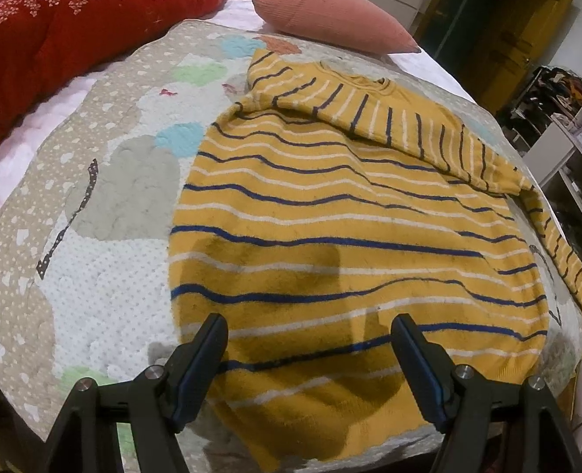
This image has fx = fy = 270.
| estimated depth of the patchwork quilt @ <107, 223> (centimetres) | 16.6 |
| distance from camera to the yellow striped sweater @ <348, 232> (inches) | 7.2 |
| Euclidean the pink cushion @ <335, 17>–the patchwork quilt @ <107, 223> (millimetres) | 631 |
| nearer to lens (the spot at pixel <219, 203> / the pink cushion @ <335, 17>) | spot at pixel <219, 203> |
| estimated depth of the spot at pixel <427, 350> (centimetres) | 7.9 |
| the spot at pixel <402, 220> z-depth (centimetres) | 19.8 |
